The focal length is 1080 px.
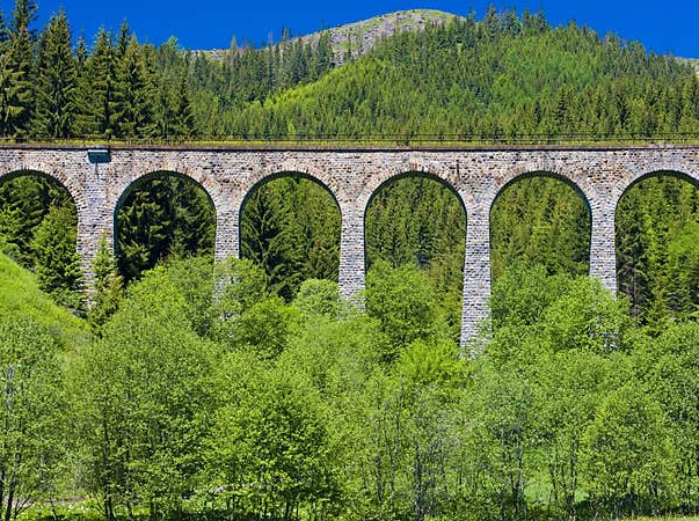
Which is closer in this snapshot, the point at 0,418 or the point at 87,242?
the point at 0,418

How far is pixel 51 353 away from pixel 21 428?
7.64 meters

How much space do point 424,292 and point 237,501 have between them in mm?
34380

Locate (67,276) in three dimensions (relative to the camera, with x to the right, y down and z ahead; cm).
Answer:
(-1656, 92, 6445)

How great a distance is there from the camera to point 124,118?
79685mm

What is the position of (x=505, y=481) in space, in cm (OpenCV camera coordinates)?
(573, 809, 3917)

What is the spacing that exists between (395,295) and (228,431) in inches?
1217

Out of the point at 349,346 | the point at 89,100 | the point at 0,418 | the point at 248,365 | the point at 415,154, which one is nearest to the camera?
the point at 0,418

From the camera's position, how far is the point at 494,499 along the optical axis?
3882 cm

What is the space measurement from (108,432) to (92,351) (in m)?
5.69

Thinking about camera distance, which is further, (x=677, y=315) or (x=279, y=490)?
(x=677, y=315)

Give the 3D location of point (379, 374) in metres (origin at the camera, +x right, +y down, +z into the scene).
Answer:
(1.38, 5.22, 49.25)

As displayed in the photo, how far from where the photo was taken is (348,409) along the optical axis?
137ft

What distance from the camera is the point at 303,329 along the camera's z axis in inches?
2328

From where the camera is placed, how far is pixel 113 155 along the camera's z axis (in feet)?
216

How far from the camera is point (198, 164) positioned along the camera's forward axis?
2584 inches

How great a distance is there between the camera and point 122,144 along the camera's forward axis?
66073mm

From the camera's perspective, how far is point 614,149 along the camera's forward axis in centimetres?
6321

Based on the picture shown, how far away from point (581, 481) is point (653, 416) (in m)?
4.22

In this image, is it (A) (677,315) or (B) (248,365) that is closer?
(B) (248,365)

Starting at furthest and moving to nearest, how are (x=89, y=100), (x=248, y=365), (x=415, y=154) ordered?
(x=89, y=100) → (x=415, y=154) → (x=248, y=365)

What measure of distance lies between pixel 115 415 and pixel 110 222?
30.1 m

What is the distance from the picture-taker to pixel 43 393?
3721cm
